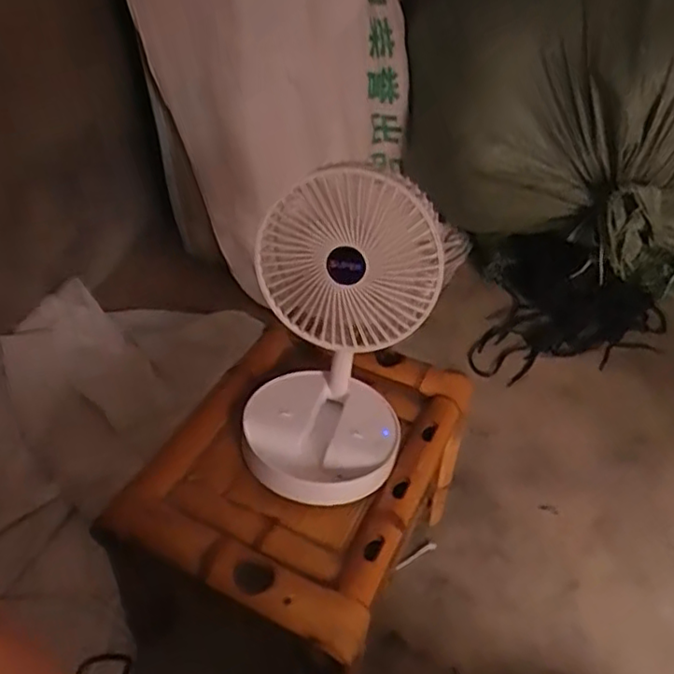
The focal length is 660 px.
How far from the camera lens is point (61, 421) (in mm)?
960

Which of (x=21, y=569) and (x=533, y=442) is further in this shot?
(x=533, y=442)

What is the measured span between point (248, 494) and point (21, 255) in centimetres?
68.0

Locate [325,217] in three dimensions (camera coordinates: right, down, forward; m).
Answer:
(-0.010, -0.101, 0.554)

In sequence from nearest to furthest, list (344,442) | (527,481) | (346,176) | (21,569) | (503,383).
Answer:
(346,176)
(344,442)
(21,569)
(527,481)
(503,383)

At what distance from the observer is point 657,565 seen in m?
0.898

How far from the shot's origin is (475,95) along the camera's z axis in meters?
1.073

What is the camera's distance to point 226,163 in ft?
3.727

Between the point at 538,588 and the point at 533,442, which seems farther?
the point at 533,442

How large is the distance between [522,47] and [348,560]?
2.800 feet

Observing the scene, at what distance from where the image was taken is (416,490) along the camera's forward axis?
2.176ft

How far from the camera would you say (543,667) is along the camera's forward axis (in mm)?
781

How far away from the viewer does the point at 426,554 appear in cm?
88.6

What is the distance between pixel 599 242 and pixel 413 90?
448mm

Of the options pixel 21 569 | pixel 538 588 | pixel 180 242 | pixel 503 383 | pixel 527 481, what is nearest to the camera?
pixel 21 569

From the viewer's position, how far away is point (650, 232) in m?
1.048

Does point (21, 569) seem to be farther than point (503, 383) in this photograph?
No

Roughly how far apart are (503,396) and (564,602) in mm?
366

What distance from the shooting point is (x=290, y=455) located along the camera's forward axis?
0.668 meters

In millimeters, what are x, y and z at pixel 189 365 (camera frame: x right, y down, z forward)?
(-269, 52, 1194)

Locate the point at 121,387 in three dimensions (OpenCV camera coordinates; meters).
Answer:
(-0.338, 0.080, 1.029)

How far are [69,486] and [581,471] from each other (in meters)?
0.756

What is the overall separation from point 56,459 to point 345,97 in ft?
2.480
